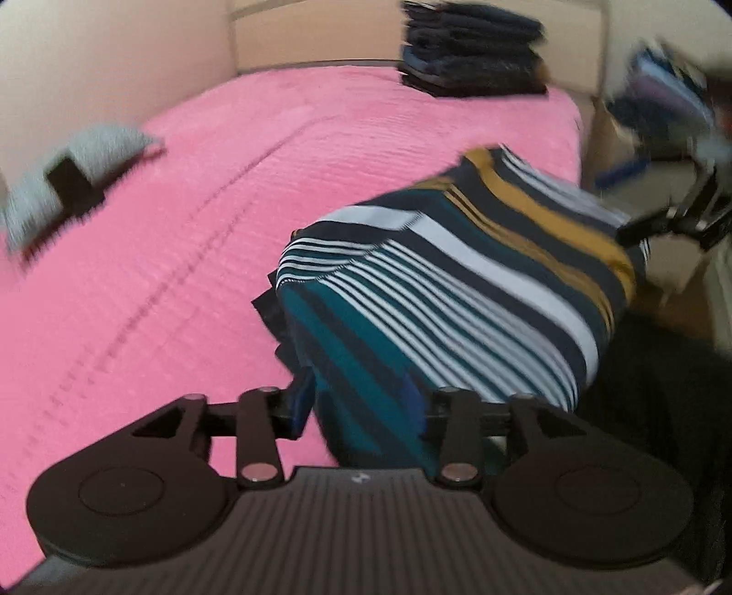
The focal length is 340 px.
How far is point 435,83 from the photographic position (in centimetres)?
68.9

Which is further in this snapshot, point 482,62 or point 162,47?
point 162,47

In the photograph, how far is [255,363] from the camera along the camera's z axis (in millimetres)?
250

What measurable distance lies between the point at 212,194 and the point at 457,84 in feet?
1.944

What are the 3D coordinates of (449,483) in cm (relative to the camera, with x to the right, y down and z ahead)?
(1.6, 3.5, 6.0)

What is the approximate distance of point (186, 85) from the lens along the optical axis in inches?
40.71

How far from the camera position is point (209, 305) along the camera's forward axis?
0.297 m

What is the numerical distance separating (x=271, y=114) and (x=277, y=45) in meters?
0.862

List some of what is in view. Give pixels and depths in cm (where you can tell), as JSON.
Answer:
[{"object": "folded striped garment", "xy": [457, 284]}, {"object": "pink bedspread", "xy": [183, 220], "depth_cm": 41.1}]

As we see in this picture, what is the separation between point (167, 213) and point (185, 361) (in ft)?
0.964

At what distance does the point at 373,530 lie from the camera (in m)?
0.048

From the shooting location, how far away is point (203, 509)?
48mm

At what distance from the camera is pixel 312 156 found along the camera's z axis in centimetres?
48.8

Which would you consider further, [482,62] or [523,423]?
[482,62]

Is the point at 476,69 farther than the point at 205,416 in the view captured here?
Yes

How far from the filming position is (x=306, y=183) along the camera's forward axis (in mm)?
427

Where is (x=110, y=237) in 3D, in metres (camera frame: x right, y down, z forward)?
(-0.408, -0.108, 0.424)

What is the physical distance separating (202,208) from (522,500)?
484 millimetres
